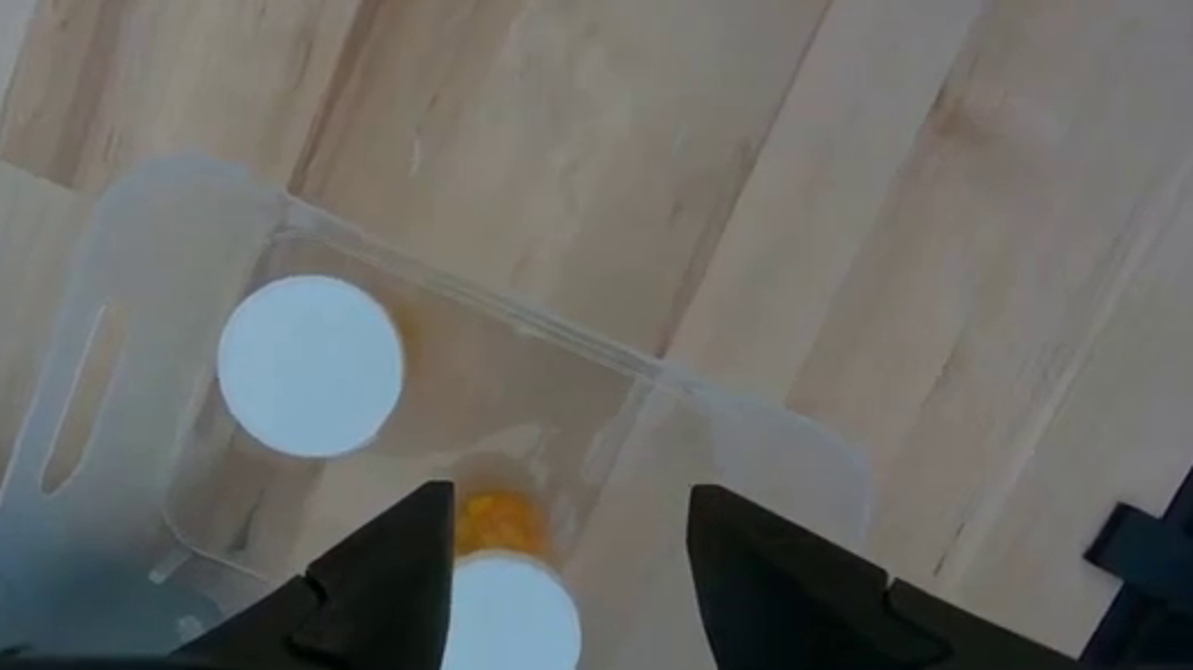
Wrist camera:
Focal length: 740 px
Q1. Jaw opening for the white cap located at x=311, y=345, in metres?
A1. about 0.045 metres

